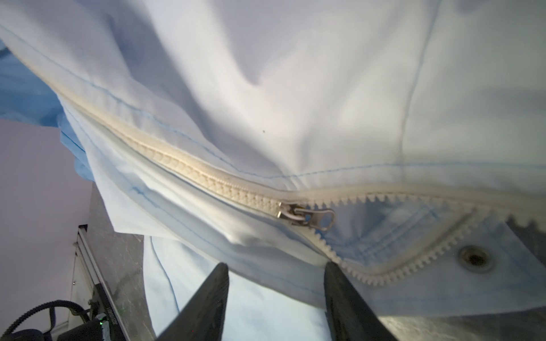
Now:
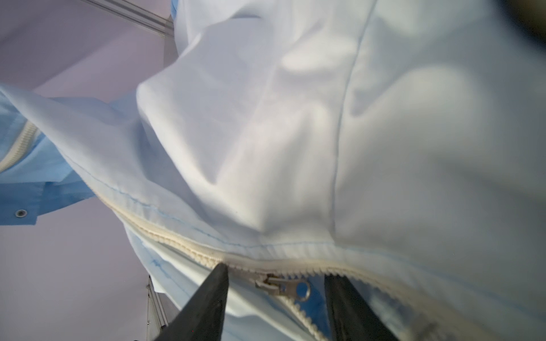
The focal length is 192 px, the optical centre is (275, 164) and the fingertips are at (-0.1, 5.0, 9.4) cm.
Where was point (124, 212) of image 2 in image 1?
[100, 115]
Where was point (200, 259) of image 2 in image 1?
[211, 184]
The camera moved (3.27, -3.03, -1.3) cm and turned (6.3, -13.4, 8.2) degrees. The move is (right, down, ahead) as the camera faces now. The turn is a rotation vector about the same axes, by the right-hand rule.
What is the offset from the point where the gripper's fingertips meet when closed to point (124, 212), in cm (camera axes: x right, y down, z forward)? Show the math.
In image 1: (100, 115)
Lens distortion: small
With the camera's turn undone = (100, 115) rotated by (-6.3, 13.4, -8.2) degrees = (168, 161)
Parallax in y = 161 − 212 = -51 px
Pixels from centre = 161 − 164 = -3 px
Depth = (focal length × move down − pixels from centre × move ahead) / parallax = (192 × (-3.03) − (-3) × (-1.3)) / (-51) = (-581.76 − 3.9) / (-51) = -585.66 / (-51) = 11.5 cm
Right of the camera ≈ -9.1 cm
Down from the camera ≈ 2.7 cm
From the fingertips = (right, down, depth) − fingertips = (-9.1, 2.7, 11.5) − (-0.1, 5.0, 9.4) = (-9.0, -2.3, 2.1) cm
If I closed now, would that point be between the fingertips? no
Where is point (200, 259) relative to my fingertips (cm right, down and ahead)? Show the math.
In image 1: (211, 184)
Lens distortion: small
With the camera's turn undone = (211, 184) rotated by (-6.3, 13.4, -8.2) degrees = (262, 210)
Parallax in x = 262 − 200 = 62 px
Pixels from centre = 262 − 275 = -13 px
Depth = (focal length × move right − pixels from centre × move ahead) / parallax = (192 × 3.27 − (-13) × (-1.3)) / 62 = (627.84 − 16.9) / 62 = 610.94 / 62 = 9.9 cm
Right of the camera ≈ -3.9 cm
Down from the camera ≈ 4.6 cm
From the fingertips = (right, down, depth) − fingertips = (-3.9, 4.6, 9.9) − (-0.1, 5.0, 9.4) = (-3.8, -0.4, 0.5) cm
If I closed now, would that point be between the fingertips? maybe
